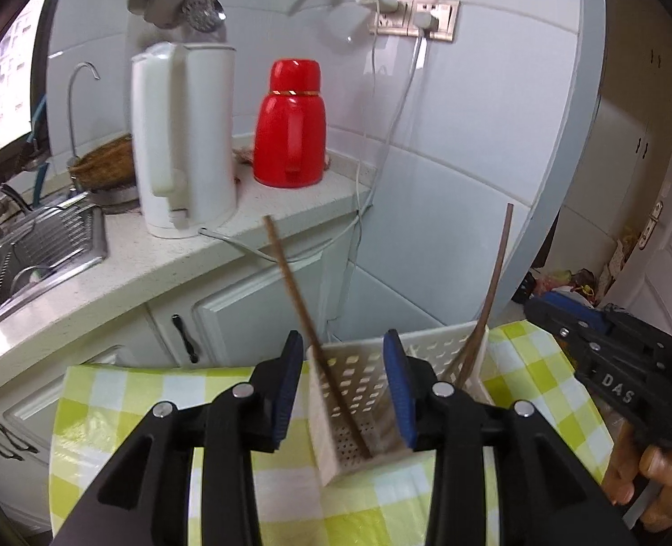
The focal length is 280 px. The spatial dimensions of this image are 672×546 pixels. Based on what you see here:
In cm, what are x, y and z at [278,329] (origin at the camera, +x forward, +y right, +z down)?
(58.5, -12.6, 12.2)

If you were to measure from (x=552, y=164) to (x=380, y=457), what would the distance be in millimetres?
415

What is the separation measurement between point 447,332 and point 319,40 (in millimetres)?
626

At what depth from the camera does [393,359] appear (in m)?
0.100

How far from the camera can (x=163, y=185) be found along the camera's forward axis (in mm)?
227

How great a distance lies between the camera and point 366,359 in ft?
0.631

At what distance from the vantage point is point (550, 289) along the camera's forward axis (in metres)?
1.318

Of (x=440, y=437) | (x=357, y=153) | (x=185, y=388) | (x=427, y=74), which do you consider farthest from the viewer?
(x=357, y=153)

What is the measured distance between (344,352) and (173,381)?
231 mm

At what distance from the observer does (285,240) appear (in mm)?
446

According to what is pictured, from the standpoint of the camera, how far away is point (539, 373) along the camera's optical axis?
328 mm

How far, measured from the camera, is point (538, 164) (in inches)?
11.69

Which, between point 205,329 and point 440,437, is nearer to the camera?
point 440,437

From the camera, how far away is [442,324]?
547 millimetres

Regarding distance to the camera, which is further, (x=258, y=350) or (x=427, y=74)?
(x=258, y=350)

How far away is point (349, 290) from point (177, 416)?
2.151 ft

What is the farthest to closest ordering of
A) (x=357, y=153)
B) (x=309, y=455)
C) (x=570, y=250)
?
(x=570, y=250) > (x=357, y=153) > (x=309, y=455)

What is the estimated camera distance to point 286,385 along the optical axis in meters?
0.084

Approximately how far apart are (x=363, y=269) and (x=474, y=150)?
0.370 meters

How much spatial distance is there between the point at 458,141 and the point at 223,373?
472 mm

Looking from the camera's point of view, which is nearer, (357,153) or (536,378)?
(536,378)

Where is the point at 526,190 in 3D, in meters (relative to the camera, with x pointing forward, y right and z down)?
(0.327, 0.283, -0.122)

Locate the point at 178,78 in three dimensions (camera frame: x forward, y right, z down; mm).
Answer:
(197, -164, -200)
